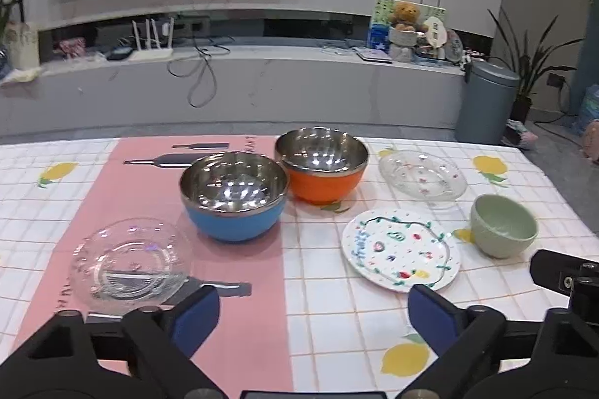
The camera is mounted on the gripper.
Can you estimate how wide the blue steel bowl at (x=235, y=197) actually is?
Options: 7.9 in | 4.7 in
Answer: 4.7 in
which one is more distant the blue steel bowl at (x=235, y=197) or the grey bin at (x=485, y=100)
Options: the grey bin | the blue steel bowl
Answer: the grey bin
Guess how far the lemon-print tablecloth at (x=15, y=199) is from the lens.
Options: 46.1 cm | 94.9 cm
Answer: 46.1 cm
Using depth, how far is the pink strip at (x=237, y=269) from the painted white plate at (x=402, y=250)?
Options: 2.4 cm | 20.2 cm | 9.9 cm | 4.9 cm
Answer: 20.2 cm
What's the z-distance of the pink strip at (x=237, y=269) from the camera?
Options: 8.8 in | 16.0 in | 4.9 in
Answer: 16.0 in
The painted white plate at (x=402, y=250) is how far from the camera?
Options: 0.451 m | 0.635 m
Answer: 0.451 m
